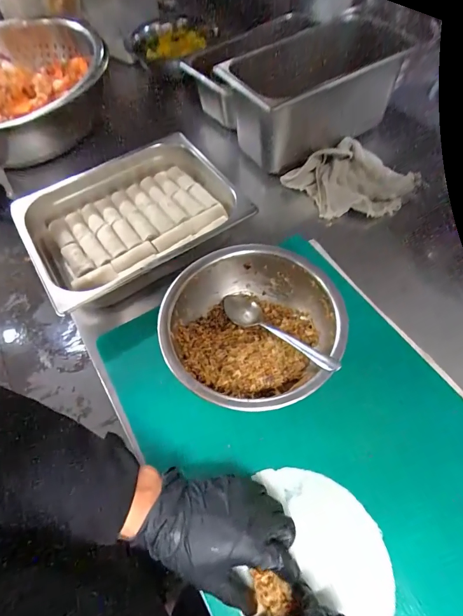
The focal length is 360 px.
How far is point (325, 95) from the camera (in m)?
0.592
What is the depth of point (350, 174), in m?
0.613
